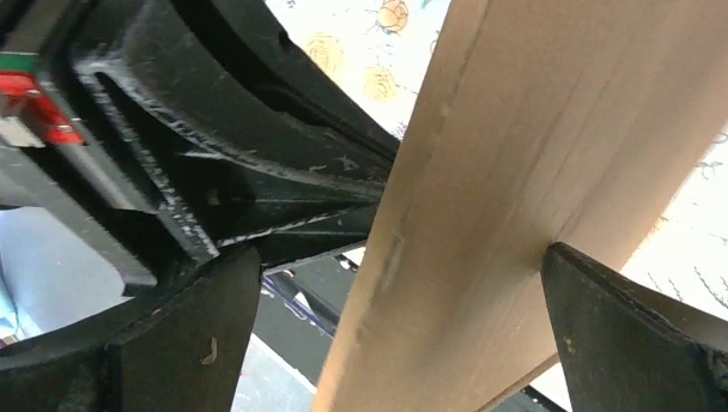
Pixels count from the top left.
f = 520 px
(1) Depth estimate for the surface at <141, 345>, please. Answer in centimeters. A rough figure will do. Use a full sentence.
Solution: The depth of the surface at <141, 345> is 9 cm.
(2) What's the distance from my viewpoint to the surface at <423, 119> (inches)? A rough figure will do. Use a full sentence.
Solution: The surface at <423, 119> has a depth from the camera of 4 in.
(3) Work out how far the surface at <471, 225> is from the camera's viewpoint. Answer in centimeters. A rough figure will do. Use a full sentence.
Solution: Along the camera's viewing axis, the surface at <471, 225> is 11 cm out.
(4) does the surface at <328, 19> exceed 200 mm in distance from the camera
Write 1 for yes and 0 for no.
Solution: 1
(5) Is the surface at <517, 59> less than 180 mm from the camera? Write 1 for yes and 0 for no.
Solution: 1
